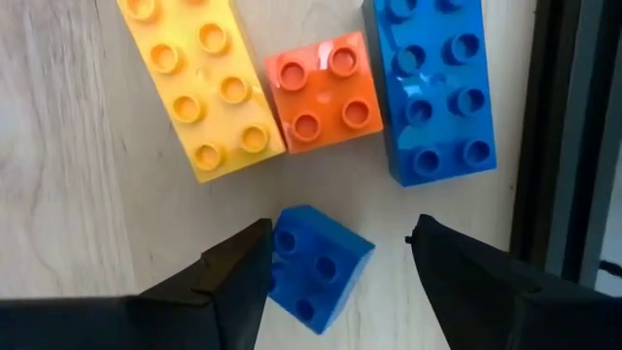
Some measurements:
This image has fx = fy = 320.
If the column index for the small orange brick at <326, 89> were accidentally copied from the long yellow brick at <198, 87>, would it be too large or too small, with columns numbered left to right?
too small

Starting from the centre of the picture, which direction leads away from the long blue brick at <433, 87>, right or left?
left

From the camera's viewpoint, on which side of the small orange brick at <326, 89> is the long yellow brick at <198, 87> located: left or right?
left

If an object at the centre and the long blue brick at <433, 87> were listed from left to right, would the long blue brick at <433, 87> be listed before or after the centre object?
after

